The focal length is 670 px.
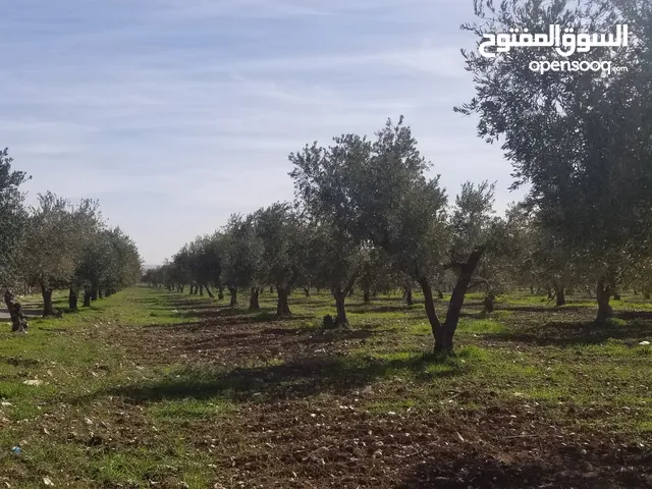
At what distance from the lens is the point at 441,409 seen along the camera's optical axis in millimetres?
14898

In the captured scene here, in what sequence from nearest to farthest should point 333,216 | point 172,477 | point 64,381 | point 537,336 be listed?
point 172,477 → point 64,381 → point 333,216 → point 537,336

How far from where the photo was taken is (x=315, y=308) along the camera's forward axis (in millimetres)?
63750

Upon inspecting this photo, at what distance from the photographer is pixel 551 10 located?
38.4ft

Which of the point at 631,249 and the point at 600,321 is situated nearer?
the point at 631,249

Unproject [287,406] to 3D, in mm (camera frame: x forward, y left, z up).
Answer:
(15977, 911, -3876)

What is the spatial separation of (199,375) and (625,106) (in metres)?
14.7

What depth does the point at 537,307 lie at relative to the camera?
58656 mm

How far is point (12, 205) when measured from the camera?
24000mm

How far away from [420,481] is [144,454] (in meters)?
4.77

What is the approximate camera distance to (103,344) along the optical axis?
31312mm

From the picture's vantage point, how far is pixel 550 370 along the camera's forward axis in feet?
66.7

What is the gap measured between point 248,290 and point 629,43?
2423 inches

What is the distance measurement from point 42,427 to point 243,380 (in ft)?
23.9

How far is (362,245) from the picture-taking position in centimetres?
2508

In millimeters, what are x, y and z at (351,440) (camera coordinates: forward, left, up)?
(12469, -484, -3651)

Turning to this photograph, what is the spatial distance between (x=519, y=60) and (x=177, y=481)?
29.7 feet

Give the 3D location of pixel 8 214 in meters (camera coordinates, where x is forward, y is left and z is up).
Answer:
(22.62, 10.72, 1.02)

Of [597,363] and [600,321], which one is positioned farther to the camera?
[600,321]

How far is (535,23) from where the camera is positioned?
11898mm

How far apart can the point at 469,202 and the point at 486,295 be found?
66.7ft

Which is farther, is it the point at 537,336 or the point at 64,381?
the point at 537,336

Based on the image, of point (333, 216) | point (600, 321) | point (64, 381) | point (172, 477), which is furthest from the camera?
point (600, 321)
